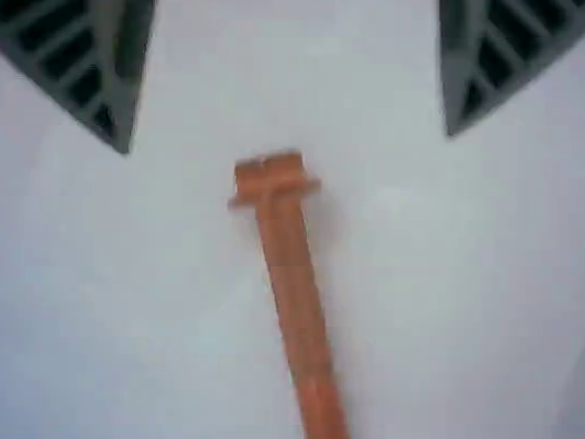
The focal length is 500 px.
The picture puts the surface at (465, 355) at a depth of 24.0cm.
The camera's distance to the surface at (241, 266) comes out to 22.8cm.
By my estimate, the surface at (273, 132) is 22.9cm from the camera.
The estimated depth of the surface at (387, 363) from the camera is 23.6cm.
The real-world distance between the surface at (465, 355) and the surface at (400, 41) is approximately 14.9cm.
